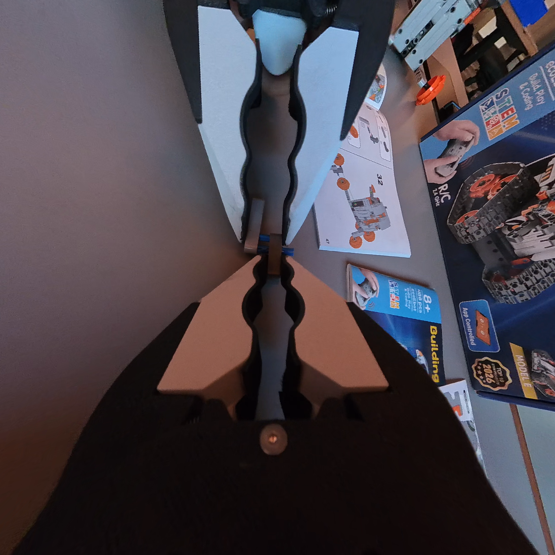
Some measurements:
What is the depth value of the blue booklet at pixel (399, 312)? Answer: approx. 20.8 cm
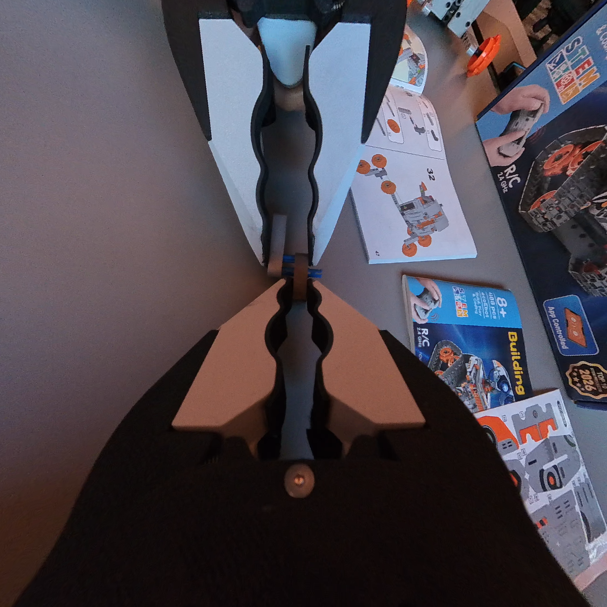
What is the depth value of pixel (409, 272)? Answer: approx. 20.1 cm
